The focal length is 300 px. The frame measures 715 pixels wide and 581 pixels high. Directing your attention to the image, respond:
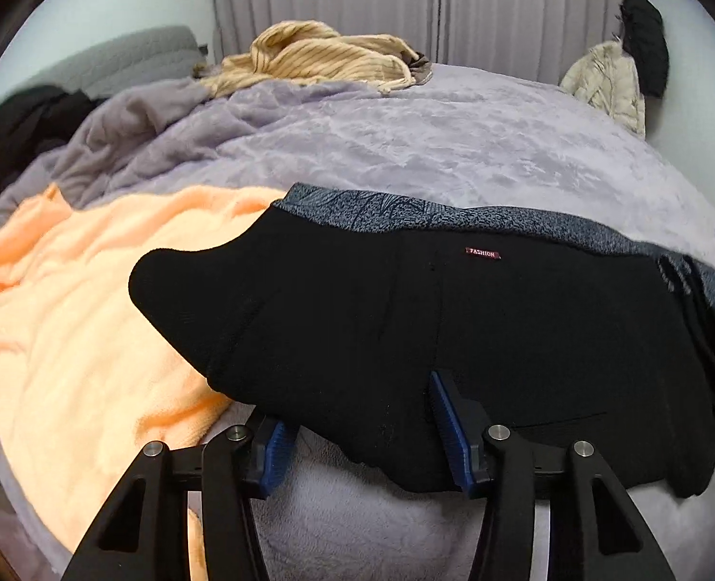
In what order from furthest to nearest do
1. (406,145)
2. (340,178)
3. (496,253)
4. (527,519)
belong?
(406,145) > (340,178) > (496,253) > (527,519)

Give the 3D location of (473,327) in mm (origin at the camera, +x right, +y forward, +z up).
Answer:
(55, 132, -17)

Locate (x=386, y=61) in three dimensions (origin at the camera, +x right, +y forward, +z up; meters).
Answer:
(0.072, 0.633, 0.634)

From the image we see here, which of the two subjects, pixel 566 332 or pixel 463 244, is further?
pixel 463 244

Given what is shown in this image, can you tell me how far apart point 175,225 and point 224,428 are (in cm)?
20.9

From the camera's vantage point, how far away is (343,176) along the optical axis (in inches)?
10.75

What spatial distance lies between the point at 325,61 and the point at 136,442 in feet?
2.783

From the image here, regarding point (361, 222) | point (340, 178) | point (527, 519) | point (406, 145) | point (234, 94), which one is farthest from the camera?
point (234, 94)

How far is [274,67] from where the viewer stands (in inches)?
24.42

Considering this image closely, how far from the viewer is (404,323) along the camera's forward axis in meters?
0.136

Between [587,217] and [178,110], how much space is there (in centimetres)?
63.2

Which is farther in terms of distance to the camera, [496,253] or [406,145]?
[406,145]

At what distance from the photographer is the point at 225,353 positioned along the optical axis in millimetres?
82

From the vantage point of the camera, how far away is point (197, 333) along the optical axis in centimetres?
8.4

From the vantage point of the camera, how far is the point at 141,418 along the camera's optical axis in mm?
105

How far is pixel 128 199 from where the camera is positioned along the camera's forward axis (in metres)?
0.264

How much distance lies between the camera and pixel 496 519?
4.3 cm

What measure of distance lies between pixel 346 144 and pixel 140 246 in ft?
0.829

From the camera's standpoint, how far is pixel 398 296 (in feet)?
0.480

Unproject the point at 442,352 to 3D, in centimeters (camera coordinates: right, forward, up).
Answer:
(3.8, 12.6, -2.8)

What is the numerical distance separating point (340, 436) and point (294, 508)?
0.044 m

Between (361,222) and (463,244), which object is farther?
(361,222)

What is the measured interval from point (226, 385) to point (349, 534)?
0.075m
